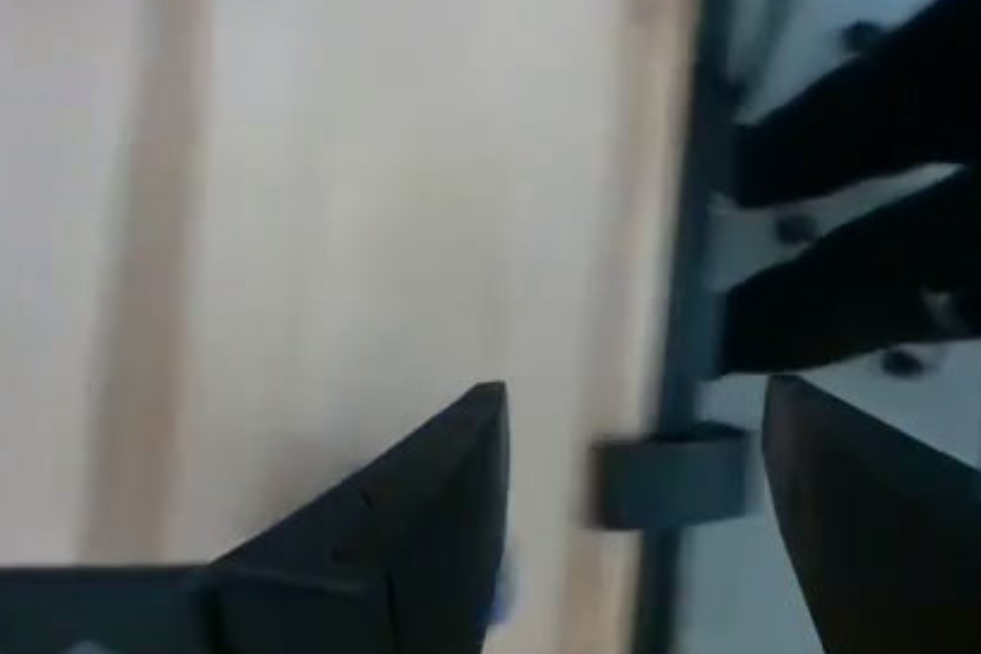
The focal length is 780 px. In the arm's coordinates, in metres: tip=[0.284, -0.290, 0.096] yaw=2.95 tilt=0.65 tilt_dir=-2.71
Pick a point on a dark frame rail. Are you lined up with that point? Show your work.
Dark frame rail: pixel (679, 320)
Where the gripper would land if it went straight down: (395, 359)
Gap right in the image: about 0.087 m
Gap up in the image: about 0.007 m
Image right, in the arm's axes = (cos(yaw), sin(yaw)) = (cos(2.95), sin(2.95)) = (-0.982, 0.190)
Image up, in the arm's axes = (-sin(yaw), cos(yaw)) = (-0.190, -0.982)
Move = gap right * image right + gap up * image up = 0.087 * (-0.982, 0.190) + 0.007 * (-0.190, -0.982) = (-0.087, 0.010) m
Goal = tip + move = (0.284, -0.290) + (-0.087, 0.010) = (0.197, -0.280) m
Distance to move = sqrt((-0.087)^2 + 0.010^2) = 0.088 m
Lined up (within 0.02 m)? 0.088 >= 0.02, so no
